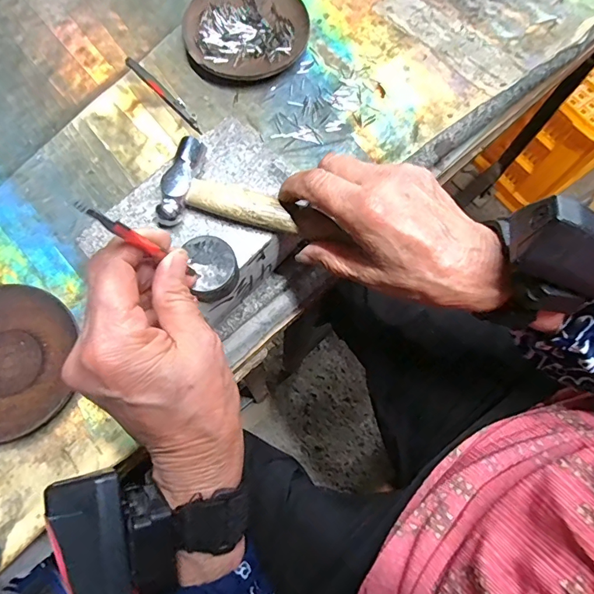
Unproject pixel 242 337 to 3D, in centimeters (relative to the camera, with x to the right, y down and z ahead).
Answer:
(-4.3, 3.2, 33.6)

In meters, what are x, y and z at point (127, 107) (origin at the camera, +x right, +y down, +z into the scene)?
(-0.153, -0.170, 0.391)

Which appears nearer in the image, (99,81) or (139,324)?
(139,324)

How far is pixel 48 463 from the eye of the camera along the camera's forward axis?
0.305 meters

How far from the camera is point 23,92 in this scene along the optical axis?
39.7 cm

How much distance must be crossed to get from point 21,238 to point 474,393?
0.400 m

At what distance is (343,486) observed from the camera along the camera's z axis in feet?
2.657

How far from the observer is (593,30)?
16.47 inches

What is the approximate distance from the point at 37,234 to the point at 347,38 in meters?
0.334

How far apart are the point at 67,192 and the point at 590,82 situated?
2.872 ft

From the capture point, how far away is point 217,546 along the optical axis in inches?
7.60

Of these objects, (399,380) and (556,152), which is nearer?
(399,380)

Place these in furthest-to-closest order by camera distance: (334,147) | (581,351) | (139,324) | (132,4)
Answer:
(132,4), (334,147), (581,351), (139,324)

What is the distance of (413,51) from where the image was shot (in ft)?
1.385

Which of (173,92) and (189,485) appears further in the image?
(173,92)

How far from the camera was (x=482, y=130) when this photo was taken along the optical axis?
1.305ft

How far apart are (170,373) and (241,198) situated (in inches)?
5.49

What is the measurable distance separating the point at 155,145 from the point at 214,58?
104 mm

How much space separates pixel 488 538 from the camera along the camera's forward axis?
233 mm

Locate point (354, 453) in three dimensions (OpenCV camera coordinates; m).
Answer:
(0.107, 0.299, 0.830)

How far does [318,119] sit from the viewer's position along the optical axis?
0.399 metres

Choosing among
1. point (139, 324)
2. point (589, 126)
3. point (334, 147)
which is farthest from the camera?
point (589, 126)

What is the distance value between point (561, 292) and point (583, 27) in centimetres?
37.7
